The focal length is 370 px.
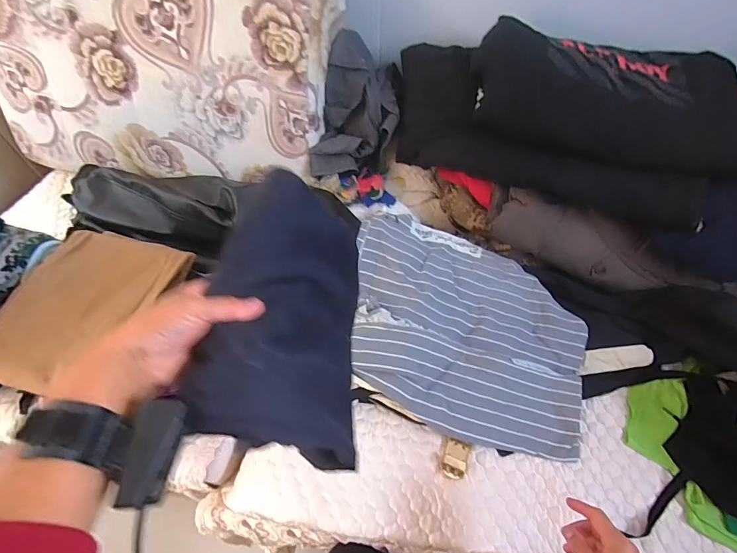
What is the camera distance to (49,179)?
3.226ft

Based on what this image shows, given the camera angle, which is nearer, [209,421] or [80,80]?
[209,421]

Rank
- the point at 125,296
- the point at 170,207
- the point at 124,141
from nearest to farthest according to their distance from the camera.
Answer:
the point at 125,296 → the point at 170,207 → the point at 124,141

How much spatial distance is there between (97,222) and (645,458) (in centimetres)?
115.1

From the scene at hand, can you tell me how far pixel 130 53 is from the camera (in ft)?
2.464

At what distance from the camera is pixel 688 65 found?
2.108 ft

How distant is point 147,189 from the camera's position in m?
0.801

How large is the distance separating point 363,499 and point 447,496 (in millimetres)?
131

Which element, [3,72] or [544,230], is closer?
[544,230]

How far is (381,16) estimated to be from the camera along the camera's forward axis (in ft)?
2.878

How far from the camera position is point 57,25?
75.1cm

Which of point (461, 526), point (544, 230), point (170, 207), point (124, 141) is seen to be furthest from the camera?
point (124, 141)

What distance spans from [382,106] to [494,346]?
53.5cm

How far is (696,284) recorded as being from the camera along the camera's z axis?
0.654 meters

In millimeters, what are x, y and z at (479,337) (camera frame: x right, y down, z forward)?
(208, 115, 679)

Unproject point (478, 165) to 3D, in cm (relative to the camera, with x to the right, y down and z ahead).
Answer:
(21.9, -21.8, 73.2)

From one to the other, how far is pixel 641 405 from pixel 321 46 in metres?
0.896

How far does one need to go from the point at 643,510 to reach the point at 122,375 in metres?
0.727

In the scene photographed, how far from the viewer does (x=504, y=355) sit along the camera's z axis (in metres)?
0.660

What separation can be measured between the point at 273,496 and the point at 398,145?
0.696 metres

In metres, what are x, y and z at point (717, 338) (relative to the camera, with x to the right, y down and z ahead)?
(0.623, 0.111, 0.621)

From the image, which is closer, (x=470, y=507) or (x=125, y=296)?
(x=470, y=507)

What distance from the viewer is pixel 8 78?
82.6 cm
